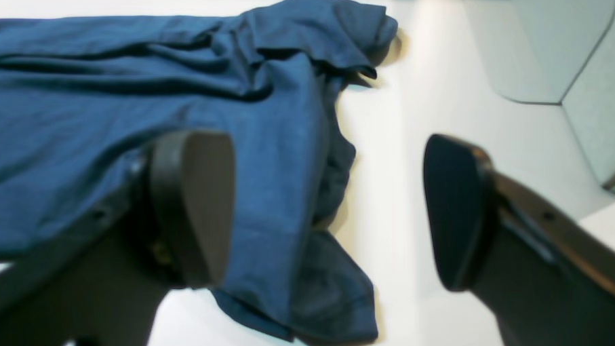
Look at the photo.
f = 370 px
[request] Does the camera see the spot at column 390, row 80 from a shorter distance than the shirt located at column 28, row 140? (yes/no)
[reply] No.
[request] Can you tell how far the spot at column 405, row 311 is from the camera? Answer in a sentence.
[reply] Along the camera's viewing axis, the spot at column 405, row 311 is 22.4 centimeters out.
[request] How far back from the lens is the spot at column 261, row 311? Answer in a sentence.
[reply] In camera coordinates, the spot at column 261, row 311 has a depth of 22.0 centimeters.
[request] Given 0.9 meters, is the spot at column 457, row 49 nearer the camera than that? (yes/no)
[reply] Yes.
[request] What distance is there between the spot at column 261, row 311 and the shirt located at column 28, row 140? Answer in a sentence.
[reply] The distance separating the spot at column 261, row 311 and the shirt located at column 28, row 140 is roughly 24.8 centimeters.
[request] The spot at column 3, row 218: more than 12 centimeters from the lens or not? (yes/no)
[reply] Yes.
